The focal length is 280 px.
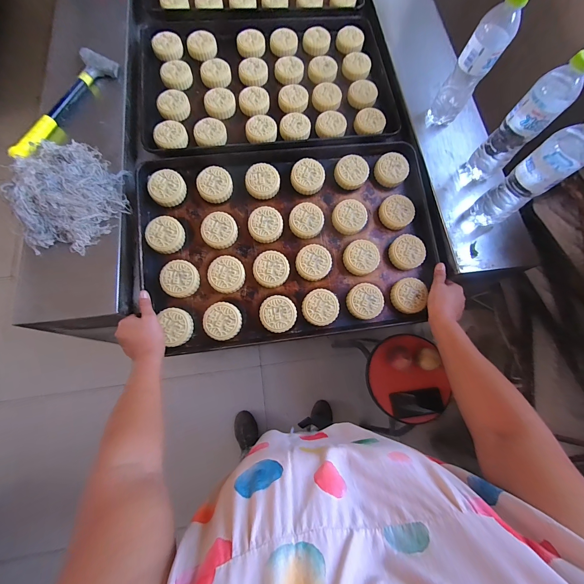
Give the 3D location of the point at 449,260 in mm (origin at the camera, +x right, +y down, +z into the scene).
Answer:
(324, -64, 567)

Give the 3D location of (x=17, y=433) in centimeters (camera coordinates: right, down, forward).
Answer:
(-135.5, 70.2, 136.2)

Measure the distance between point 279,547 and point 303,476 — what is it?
78 mm

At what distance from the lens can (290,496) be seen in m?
0.24

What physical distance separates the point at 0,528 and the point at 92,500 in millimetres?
1736

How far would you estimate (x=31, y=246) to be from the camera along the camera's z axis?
50.7 centimetres

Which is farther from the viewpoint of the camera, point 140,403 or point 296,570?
point 140,403

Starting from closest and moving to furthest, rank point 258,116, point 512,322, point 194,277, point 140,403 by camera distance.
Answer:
point 140,403, point 194,277, point 258,116, point 512,322

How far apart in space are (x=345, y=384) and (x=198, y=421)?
71.7cm

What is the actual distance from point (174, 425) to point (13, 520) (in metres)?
0.94

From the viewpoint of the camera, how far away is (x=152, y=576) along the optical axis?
7.72 inches

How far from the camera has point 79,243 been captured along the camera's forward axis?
51.7 centimetres

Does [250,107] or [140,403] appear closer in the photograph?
[140,403]

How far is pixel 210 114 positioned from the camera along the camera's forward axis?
660 millimetres

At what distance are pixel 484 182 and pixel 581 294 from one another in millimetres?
317

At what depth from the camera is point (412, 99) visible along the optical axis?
2.664 ft

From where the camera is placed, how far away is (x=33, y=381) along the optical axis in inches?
61.58

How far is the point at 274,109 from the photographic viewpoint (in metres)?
0.70

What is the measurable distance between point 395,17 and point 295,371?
1400 millimetres

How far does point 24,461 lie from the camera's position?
1.38 metres

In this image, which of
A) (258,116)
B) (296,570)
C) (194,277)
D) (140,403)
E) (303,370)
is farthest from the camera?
(303,370)

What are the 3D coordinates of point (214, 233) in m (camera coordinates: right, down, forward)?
(-0.157, -0.118, 0.556)

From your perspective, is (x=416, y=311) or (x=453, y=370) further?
(x=416, y=311)
